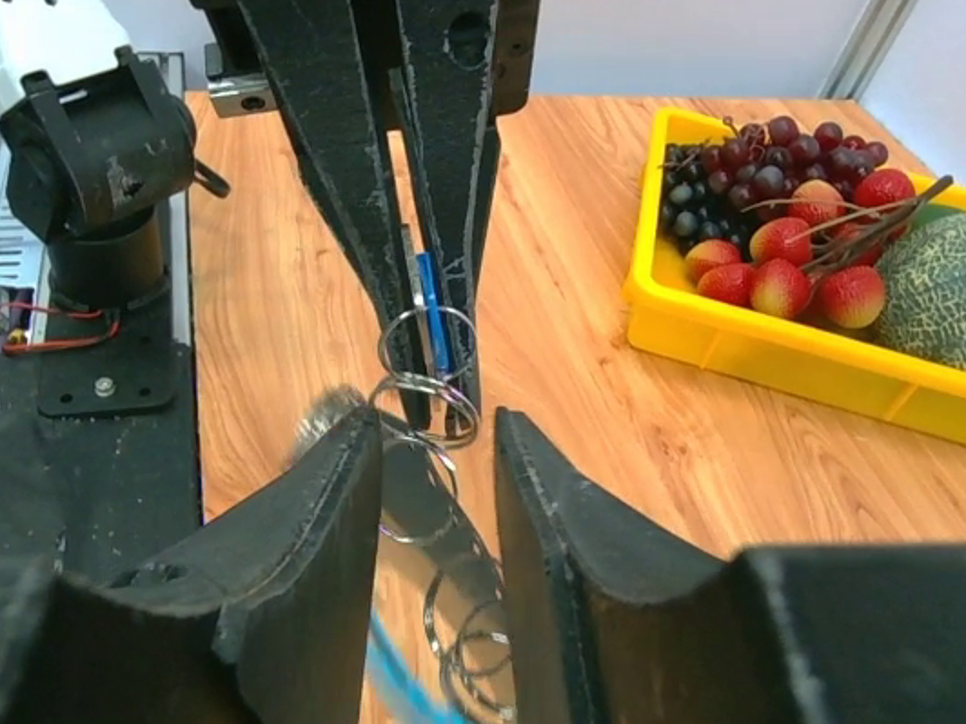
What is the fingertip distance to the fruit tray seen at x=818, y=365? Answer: 41.7 centimetres
